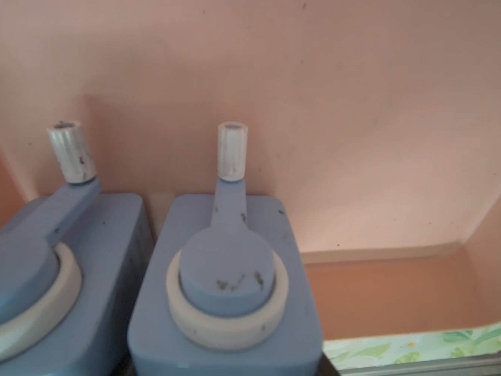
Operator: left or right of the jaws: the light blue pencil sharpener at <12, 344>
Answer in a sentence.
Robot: Relative to the gripper, the light blue pencil sharpener at <12, 344> is on the left.
